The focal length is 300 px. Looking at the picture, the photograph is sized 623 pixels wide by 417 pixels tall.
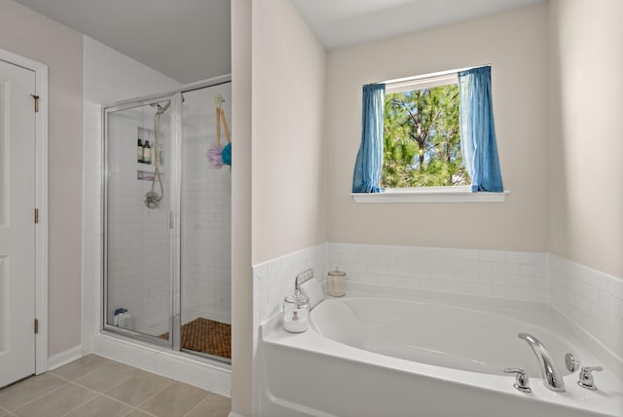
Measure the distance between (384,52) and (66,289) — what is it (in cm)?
308

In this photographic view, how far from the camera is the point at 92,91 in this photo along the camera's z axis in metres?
2.47

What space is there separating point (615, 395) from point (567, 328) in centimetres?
67

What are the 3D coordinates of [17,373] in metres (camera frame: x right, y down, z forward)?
(-1.94, 1.09, 1.96)

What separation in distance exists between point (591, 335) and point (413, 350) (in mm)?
977

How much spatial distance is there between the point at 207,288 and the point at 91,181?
131 cm

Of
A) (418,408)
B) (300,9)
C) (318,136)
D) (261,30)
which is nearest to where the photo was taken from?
(418,408)

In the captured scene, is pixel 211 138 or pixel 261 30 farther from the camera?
pixel 211 138

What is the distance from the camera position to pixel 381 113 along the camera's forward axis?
2.38 m

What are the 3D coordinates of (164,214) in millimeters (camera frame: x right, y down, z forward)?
(-1139, 49, 2314)

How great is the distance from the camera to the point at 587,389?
1.18 metres

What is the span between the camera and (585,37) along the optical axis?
4.99 feet

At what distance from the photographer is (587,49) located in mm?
1503

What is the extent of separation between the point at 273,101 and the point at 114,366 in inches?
86.9

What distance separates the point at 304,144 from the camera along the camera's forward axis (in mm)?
2150

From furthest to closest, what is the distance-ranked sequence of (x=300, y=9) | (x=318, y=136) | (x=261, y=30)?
(x=318, y=136)
(x=300, y=9)
(x=261, y=30)

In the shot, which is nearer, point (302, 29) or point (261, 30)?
point (261, 30)

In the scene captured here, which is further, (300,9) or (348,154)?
(348,154)

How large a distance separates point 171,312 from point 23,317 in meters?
0.93

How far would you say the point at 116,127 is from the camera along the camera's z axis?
252cm

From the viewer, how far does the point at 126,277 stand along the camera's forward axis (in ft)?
8.23

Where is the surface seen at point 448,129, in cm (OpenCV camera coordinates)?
(105, -61, 229)

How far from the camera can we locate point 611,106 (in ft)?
4.36
